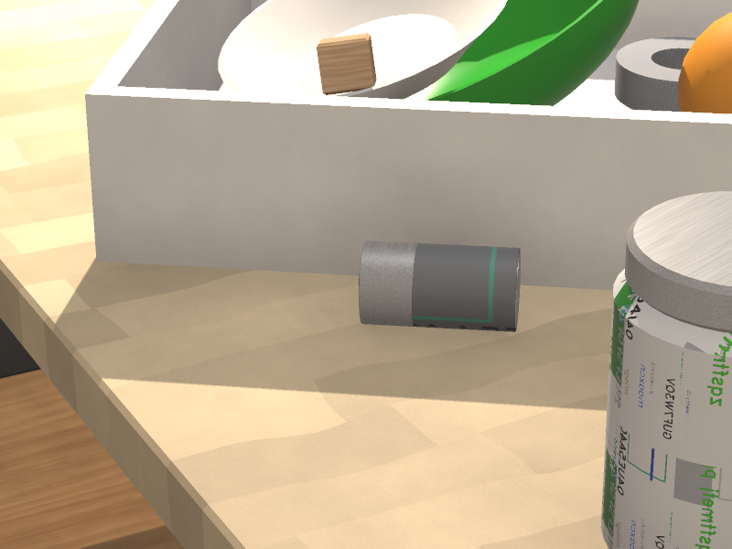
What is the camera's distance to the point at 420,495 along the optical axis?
0.695 m

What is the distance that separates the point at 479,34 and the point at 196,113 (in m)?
0.147

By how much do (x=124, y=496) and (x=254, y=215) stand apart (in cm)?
114.2

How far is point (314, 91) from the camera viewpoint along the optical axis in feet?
3.123

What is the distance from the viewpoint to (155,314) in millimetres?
820

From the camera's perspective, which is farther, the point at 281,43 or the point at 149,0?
the point at 149,0

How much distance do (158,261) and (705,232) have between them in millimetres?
306

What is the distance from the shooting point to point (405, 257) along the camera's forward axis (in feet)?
2.601

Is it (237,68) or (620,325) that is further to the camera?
(237,68)

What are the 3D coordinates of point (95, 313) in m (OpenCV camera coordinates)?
(-0.108, 0.016, 0.821)

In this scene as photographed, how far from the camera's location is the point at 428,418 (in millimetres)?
743

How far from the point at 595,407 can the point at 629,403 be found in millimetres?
127

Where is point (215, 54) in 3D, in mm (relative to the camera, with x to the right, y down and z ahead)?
(-76, -111, 1029)

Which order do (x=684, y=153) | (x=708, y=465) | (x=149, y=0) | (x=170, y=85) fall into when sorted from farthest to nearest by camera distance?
(x=149, y=0) > (x=170, y=85) > (x=684, y=153) > (x=708, y=465)

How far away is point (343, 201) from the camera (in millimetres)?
837

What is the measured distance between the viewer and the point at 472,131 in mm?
816

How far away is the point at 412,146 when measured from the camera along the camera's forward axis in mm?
823
